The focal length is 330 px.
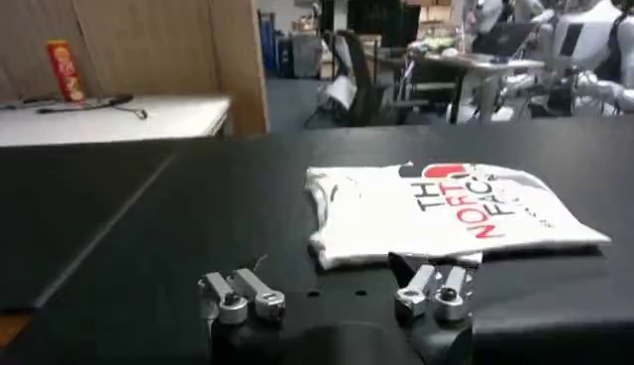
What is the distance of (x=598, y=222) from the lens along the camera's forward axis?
403mm

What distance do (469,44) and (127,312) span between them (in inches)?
101.80

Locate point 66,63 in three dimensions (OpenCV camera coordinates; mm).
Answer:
(-920, -440, 1204)

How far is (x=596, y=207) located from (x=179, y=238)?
21.60 inches

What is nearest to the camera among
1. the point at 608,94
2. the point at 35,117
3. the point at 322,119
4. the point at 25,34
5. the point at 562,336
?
the point at 562,336

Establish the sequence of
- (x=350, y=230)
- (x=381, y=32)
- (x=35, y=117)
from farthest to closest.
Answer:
(x=381, y=32) > (x=35, y=117) > (x=350, y=230)

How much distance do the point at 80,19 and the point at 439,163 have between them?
1.501 metres

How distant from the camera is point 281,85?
5.608m

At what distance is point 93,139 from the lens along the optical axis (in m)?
0.831

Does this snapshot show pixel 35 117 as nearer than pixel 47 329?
No

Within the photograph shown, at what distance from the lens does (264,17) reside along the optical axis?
650.1 cm

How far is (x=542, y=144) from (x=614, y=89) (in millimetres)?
1413

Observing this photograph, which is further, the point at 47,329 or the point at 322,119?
the point at 322,119

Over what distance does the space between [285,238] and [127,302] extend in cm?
17.8

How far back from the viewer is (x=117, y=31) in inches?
53.14

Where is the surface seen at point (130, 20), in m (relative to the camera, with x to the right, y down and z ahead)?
(-0.764, -0.671, 1.343)

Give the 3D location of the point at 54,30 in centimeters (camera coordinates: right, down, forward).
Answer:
(-107.0, -62.7, 133.8)

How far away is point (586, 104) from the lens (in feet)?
5.886

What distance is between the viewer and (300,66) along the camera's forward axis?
20.992ft

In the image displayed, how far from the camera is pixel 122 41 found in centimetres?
137.1

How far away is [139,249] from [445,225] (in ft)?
1.207

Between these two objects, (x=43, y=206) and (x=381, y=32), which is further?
(x=381, y=32)

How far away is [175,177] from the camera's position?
57.9 cm
